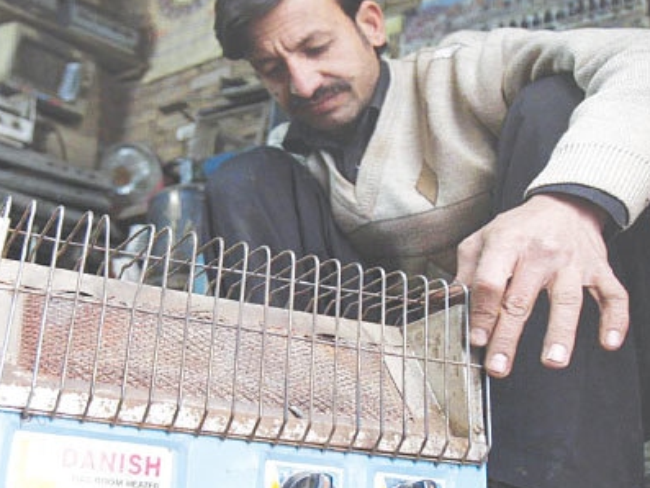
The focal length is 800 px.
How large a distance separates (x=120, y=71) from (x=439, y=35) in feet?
8.87

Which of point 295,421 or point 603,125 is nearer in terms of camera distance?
point 295,421

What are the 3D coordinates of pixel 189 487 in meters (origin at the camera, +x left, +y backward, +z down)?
(0.14, -0.82, 0.25)

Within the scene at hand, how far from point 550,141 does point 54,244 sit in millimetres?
831

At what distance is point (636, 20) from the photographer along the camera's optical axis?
3.76 meters

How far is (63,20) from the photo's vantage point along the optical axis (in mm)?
5738

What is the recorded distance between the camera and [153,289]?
951mm

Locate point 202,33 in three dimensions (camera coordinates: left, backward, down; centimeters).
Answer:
(85, -568, -145)

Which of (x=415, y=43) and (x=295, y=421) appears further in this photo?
(x=415, y=43)

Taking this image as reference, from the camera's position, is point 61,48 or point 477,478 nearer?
point 477,478

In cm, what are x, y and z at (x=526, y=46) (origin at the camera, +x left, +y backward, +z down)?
(-40, -160, -39)

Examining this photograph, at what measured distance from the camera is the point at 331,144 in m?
2.00

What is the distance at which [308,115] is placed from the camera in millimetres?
1977

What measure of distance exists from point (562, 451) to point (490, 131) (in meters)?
0.80

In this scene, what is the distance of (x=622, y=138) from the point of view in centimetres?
114

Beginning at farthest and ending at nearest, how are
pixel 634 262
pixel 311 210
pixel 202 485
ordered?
pixel 311 210 > pixel 634 262 > pixel 202 485

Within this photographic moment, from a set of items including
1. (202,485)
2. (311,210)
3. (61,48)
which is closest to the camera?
(202,485)

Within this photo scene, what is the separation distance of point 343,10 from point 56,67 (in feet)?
13.3

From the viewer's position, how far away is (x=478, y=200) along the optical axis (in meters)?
1.70

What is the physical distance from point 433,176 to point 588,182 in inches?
28.7

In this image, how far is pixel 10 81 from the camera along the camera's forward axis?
524 centimetres

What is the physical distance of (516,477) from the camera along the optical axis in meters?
1.14

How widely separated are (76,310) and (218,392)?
0.18 meters
